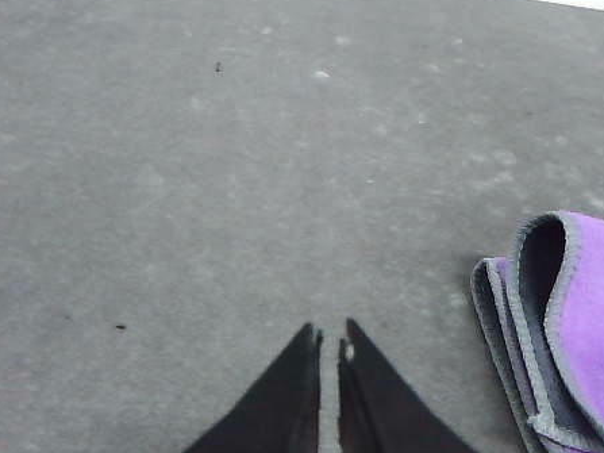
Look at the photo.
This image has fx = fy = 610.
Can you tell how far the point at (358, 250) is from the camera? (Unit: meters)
0.316 meters
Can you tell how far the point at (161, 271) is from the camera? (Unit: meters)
0.287 meters
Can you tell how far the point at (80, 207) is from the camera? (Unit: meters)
0.313 meters
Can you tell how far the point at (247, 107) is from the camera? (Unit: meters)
0.414 meters
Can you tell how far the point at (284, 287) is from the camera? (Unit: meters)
0.289 meters
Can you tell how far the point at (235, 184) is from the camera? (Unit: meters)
0.346 meters
